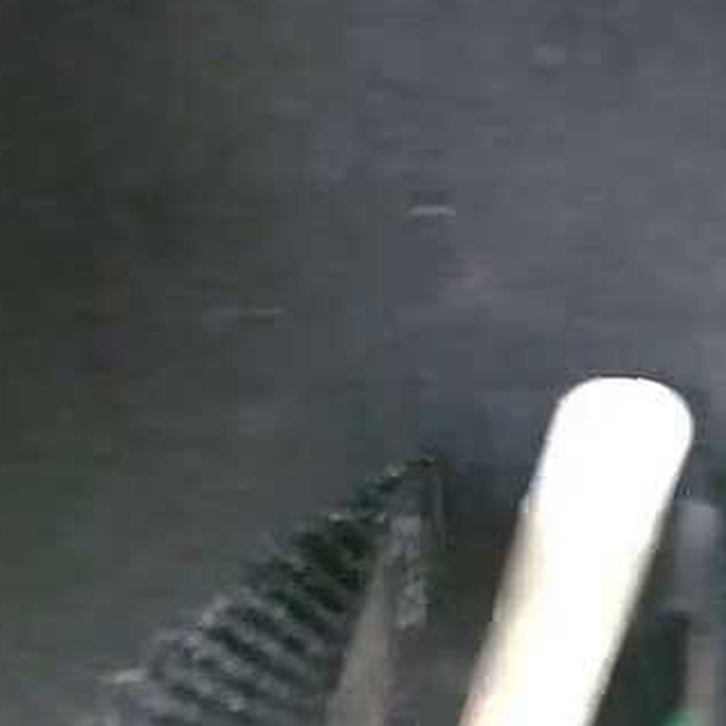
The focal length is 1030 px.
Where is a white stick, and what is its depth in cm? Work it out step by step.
Position in the image: (615, 445)
Edge pixels: (491, 632), (609, 671)
Apparent size = √((609 − 491)² + (671 − 632)²) = 124 px
Physical size ≈ 1.5 cm
Depth = focal length × physical size ÷ apparent size = 1030 × 1.5 ÷ 124 = 12.5 cm
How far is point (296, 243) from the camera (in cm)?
10.6
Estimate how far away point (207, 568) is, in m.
0.124
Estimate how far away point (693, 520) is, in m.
0.111
